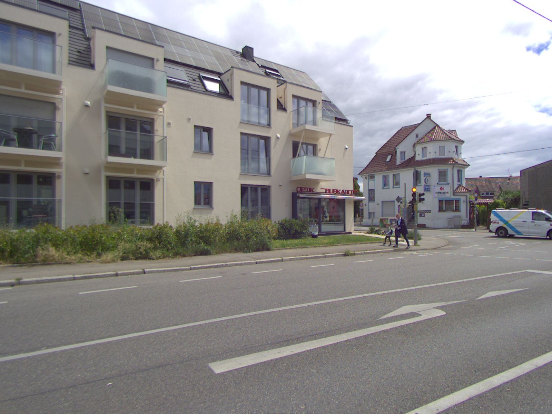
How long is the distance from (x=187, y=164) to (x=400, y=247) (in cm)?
1120

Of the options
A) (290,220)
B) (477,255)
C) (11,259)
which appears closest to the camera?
(11,259)

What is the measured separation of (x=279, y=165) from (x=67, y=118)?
10.7 metres

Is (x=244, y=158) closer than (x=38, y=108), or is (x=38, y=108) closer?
(x=38, y=108)

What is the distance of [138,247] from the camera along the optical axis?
37.3ft

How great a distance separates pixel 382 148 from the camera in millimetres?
47893

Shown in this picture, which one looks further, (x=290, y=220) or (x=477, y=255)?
(x=290, y=220)

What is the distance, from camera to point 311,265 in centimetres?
1011

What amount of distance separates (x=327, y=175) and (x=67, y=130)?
1327 centimetres

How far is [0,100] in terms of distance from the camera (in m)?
13.3

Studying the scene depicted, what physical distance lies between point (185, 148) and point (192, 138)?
0.76 m

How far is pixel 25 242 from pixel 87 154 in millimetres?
5813

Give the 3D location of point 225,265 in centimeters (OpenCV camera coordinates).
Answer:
(-155, 172, 1042)

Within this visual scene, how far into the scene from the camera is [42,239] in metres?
10.1

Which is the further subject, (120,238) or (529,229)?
(529,229)

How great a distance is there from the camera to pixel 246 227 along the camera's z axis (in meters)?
14.1

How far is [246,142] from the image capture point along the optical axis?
19.3 meters

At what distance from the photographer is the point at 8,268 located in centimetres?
887

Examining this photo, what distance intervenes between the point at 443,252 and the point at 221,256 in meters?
9.49

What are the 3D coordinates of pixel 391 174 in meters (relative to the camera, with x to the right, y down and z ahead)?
(15.43, -4.20, 45.04)

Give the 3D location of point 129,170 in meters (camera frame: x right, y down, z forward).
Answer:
(-6.62, -1.58, 15.64)

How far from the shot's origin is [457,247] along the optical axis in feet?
54.6

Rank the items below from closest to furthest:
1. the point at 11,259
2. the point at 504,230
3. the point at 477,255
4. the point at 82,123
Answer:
the point at 11,259 < the point at 477,255 < the point at 82,123 < the point at 504,230
